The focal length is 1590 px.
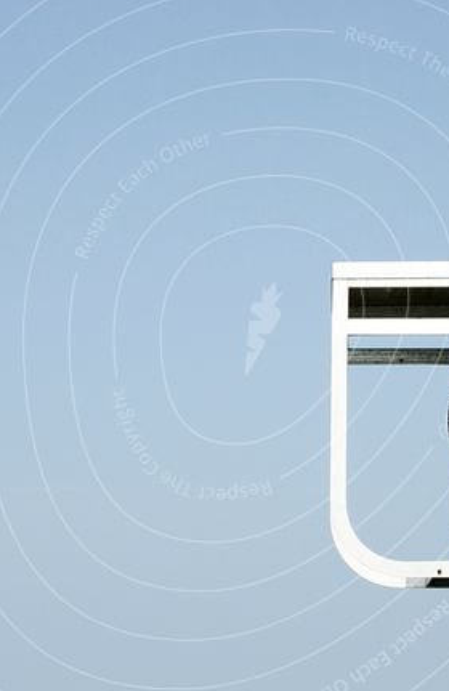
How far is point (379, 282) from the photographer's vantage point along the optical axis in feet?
30.5

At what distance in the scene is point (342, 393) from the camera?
9327 millimetres

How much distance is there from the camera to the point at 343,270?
9.28 m

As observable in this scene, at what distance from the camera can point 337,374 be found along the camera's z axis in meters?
9.34

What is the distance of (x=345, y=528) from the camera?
935 cm
